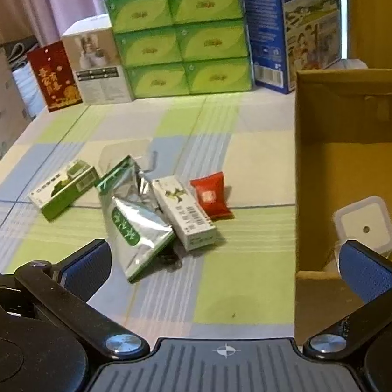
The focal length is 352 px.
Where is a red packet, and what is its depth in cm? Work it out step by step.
Pixel: (210, 196)
Opposite edges: (205, 176), (215, 220)
Size in pixels = √((215 - 205)² + (220 - 176)²) = 45 px
Real size ≈ 6.3 cm
Distance = focal length × real size / size in pixels = 352 × 6.3 / 45 = 49.3 cm
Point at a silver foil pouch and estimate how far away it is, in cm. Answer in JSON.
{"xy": [133, 226], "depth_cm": 42.0}
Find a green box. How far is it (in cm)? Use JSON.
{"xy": [63, 189], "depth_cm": 50.8}
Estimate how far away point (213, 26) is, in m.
0.63
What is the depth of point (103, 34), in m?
0.66
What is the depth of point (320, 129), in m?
0.53
